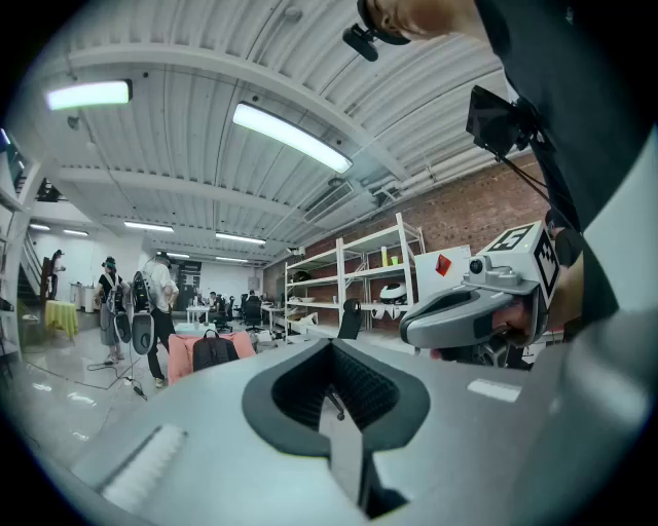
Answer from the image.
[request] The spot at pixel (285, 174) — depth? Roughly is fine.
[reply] 7 ft
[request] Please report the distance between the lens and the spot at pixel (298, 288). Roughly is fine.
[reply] 13 ft
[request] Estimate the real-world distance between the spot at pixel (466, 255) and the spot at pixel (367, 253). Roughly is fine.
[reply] 5 ft
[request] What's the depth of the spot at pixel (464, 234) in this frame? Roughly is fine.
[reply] 5 ft
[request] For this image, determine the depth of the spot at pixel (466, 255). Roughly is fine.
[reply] 3 ft
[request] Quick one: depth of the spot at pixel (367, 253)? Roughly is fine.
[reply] 9 ft
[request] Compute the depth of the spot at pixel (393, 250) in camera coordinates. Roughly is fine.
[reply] 7 ft
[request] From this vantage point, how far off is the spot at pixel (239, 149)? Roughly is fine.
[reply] 5 ft
